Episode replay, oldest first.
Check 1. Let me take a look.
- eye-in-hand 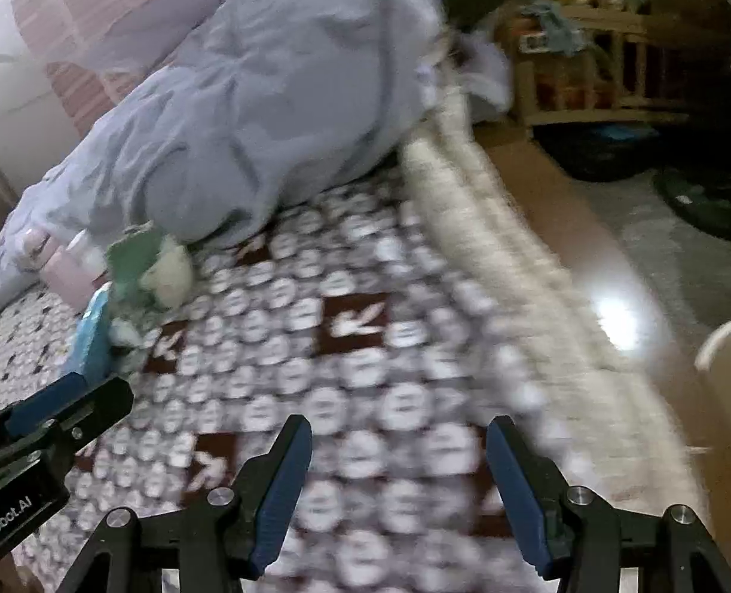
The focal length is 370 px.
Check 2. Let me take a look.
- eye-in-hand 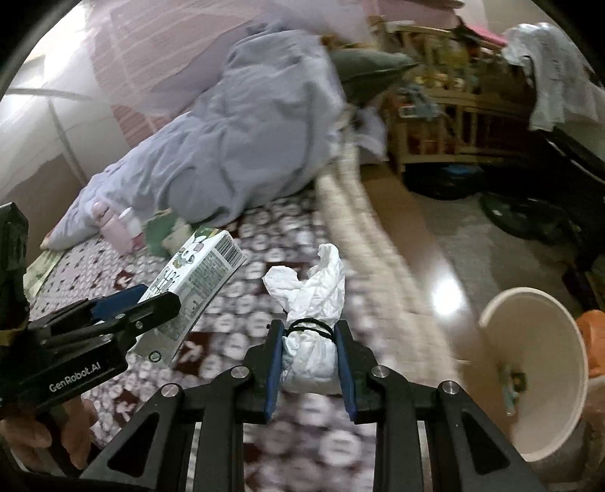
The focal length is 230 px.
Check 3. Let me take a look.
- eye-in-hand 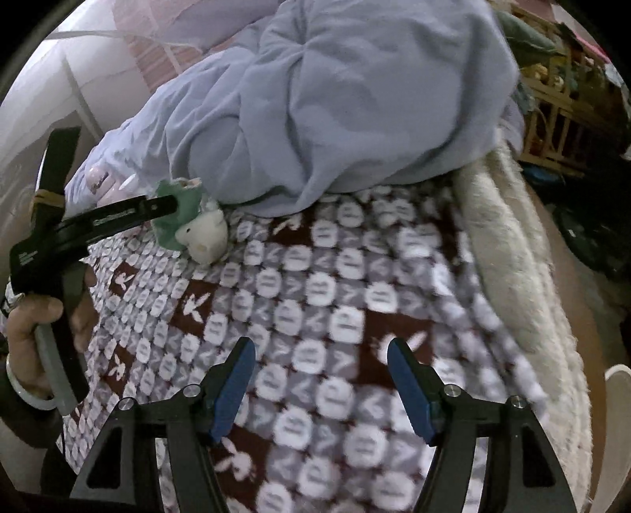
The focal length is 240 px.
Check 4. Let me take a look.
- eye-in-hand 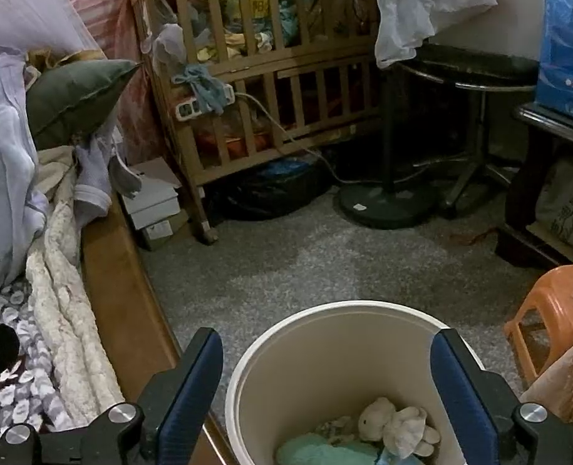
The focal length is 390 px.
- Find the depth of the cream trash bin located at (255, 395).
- The range from the camera to the cream trash bin located at (255, 395) is 403 mm.
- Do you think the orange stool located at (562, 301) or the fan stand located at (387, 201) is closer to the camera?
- Of the orange stool located at (562, 301) and the fan stand located at (387, 201), nearest the camera position is the orange stool.
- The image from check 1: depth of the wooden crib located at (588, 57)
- Relative to the camera, the wooden crib located at (588, 57) sits at a depth of 662 mm.
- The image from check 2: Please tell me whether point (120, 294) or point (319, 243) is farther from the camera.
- Of point (120, 294) and point (319, 243), the one farther from the camera is point (319, 243).
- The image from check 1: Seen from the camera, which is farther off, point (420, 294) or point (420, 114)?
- Measured from the camera, the farther of point (420, 294) and point (420, 114) is point (420, 114).
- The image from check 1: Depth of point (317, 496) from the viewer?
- The camera is separated from point (317, 496) by 171 mm.
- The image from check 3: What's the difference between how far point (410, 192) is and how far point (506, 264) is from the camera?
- Seen from the camera, point (410, 192) lies further off than point (506, 264) by about 94 mm.
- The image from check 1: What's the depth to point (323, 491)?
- Along the camera's viewing axis, point (323, 491) is 172 mm out.
